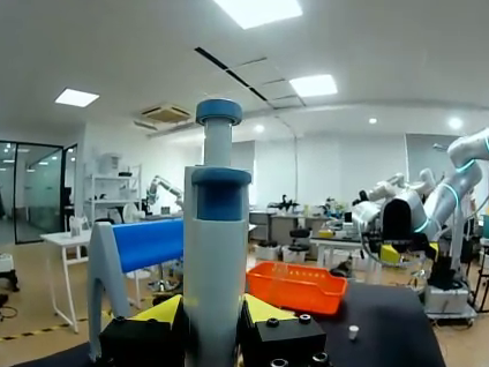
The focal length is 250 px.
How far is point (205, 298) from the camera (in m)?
0.075
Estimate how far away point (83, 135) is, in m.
4.452
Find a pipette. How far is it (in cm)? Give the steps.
Pixel: (215, 287)
Edges: (183, 282), (244, 287)
Span in pixels = √((244 − 183)² + (287 − 282)²) = 61 px
True span ≈ 2.0 cm
Distance from the camera = focal length × true span ÷ span in pixels = 250 × 2.0 ÷ 61 = 8.2 cm
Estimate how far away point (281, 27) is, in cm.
174.9
